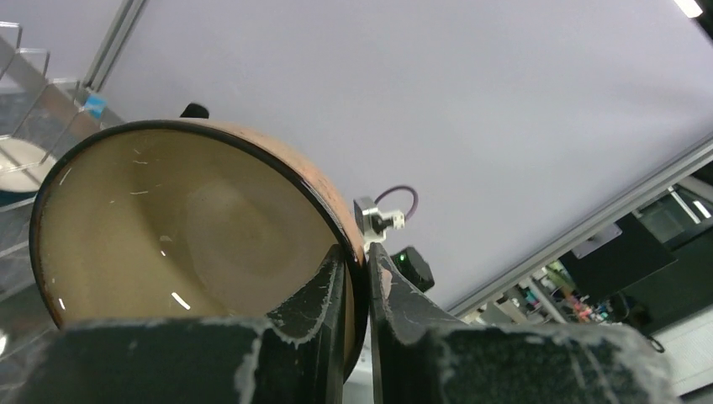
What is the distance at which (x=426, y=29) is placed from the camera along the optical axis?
692mm

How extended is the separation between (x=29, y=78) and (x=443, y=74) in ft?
2.720

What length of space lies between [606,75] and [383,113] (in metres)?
0.418

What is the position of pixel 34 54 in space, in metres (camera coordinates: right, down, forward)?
(-0.636, -0.288, 0.699)

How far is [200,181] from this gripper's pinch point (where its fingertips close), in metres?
0.086

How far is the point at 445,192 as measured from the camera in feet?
2.627

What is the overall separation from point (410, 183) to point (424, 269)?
0.327 metres

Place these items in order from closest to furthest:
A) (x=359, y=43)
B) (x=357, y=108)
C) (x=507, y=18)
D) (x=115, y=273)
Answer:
1. (x=115, y=273)
2. (x=507, y=18)
3. (x=359, y=43)
4. (x=357, y=108)

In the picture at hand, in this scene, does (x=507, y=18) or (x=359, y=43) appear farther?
(x=359, y=43)

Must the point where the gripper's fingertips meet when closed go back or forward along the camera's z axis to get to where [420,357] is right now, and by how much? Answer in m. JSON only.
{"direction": "back", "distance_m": 0.117}

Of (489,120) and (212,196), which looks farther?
(489,120)

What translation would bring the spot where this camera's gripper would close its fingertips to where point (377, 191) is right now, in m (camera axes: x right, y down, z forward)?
(0.036, -0.045, 0.682)

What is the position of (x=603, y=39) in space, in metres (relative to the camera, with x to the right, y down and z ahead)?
(0.429, -0.291, 0.639)

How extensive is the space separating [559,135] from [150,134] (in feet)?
2.454

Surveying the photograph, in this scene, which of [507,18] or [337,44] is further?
[337,44]

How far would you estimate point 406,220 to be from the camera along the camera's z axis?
2.770 feet

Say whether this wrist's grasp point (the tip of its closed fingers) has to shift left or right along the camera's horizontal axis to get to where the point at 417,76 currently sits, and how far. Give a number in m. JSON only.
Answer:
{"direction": "right", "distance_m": 0.113}

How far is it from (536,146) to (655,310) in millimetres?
3687

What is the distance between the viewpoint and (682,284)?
3262 mm

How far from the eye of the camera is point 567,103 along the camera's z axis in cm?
68.8

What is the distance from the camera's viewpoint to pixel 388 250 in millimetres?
876

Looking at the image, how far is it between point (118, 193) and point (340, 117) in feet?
2.155

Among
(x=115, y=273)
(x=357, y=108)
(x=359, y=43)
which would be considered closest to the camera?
(x=115, y=273)

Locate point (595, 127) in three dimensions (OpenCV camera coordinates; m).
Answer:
(0.450, -0.145, 0.694)

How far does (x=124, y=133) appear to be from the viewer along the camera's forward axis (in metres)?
0.135

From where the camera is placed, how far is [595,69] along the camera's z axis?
2.159 ft

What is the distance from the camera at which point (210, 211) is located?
0.606 feet
